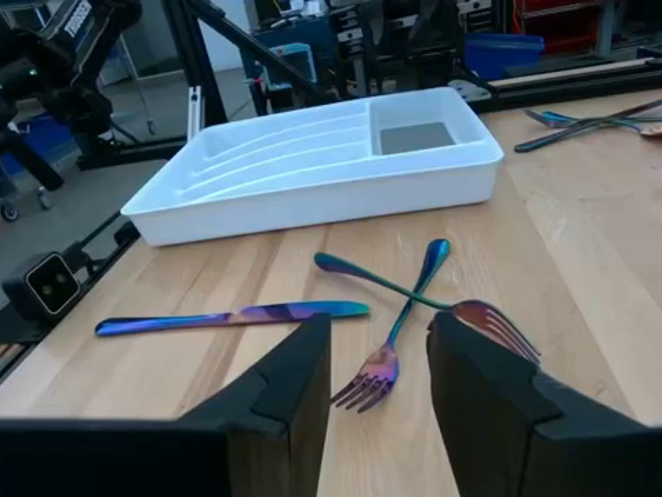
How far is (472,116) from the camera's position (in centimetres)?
50.2

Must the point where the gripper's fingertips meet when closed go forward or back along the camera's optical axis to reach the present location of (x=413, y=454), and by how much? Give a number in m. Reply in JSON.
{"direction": "forward", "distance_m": 0.118}

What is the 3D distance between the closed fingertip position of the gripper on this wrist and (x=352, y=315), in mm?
224

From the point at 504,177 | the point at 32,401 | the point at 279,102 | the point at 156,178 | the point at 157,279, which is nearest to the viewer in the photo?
the point at 32,401

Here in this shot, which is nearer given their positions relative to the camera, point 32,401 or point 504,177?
point 32,401

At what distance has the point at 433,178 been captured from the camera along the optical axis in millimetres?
424

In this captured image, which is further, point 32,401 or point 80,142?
point 80,142

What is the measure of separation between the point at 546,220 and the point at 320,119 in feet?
1.241

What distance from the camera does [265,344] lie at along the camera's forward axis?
32.1 centimetres

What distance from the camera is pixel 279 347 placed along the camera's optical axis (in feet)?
0.274

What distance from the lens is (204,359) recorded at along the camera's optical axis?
1.051 ft

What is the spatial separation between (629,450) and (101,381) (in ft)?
1.137

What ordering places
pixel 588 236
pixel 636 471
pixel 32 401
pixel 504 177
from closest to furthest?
1. pixel 636 471
2. pixel 32 401
3. pixel 588 236
4. pixel 504 177

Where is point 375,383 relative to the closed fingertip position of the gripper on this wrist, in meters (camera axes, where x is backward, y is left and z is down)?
(-0.158, -0.015, 0.061)

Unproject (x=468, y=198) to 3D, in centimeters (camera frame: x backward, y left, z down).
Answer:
(-43.5, -13.4, -4.9)

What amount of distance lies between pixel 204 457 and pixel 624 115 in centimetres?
66.7

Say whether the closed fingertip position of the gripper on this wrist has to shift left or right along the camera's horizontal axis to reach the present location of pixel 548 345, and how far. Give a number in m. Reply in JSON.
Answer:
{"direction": "right", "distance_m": 0.121}

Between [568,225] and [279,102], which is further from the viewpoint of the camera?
[279,102]

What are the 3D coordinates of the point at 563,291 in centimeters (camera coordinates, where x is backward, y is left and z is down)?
(-30.9, -16.2, 3.0)

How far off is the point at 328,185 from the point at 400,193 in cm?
7.0

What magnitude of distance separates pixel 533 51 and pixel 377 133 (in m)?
2.120

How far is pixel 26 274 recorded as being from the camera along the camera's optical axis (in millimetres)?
376

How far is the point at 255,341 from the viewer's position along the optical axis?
0.326m

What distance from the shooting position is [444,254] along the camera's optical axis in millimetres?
370

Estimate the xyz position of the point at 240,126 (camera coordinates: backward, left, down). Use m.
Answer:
(-0.677, 0.136, -0.184)

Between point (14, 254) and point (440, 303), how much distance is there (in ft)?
10.186

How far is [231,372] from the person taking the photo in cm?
30.4
